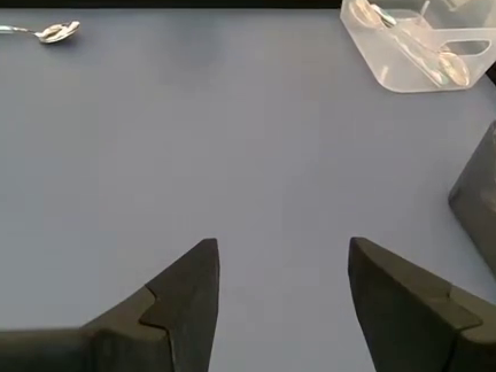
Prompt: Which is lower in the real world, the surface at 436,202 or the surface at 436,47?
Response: the surface at 436,202

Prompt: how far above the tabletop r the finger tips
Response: 6.7 inches

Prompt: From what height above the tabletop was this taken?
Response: 10.5 inches

